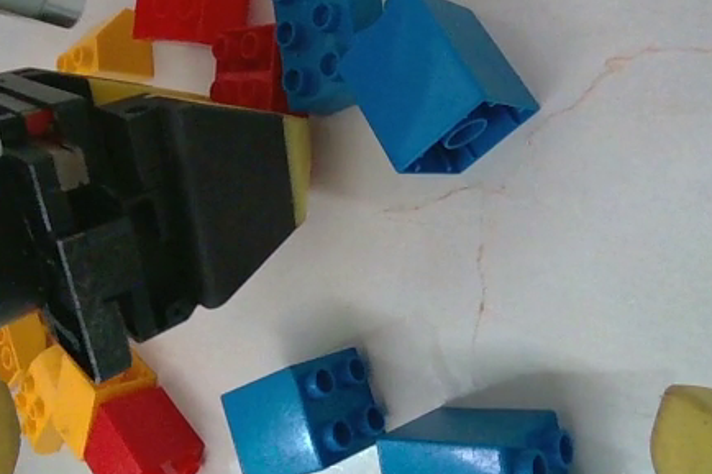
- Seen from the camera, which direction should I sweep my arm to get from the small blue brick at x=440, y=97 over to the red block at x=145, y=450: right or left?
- left
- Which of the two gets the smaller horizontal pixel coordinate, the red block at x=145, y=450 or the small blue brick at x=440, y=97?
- the red block
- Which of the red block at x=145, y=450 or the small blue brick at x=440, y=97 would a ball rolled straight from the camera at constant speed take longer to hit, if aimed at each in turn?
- the red block
